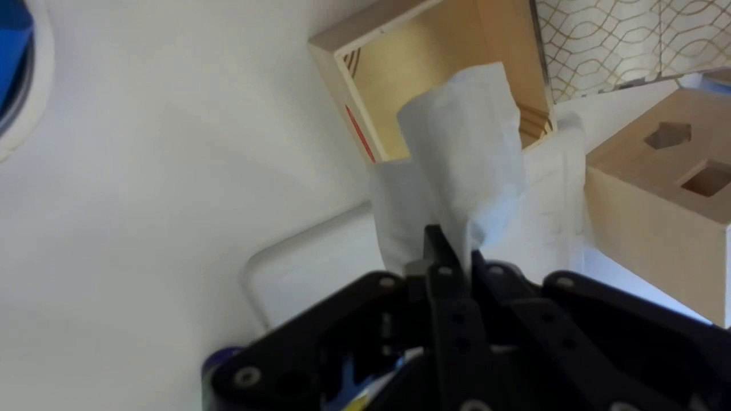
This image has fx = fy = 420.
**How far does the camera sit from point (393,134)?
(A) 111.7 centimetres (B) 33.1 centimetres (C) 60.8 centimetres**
B

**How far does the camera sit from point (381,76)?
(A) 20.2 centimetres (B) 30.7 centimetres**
B

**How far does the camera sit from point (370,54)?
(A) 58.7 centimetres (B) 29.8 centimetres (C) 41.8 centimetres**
B

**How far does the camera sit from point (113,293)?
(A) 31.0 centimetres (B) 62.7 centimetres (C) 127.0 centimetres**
A

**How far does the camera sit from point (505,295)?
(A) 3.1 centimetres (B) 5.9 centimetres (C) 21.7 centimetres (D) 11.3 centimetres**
D

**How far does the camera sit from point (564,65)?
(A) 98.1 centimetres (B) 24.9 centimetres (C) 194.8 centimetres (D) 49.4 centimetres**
B

